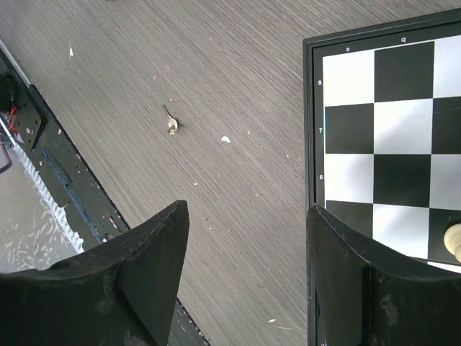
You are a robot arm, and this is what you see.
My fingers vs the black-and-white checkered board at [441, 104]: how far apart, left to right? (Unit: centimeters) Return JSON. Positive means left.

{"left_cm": -12.1}

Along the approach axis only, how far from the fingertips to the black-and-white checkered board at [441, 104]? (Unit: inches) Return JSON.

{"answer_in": 2.9}

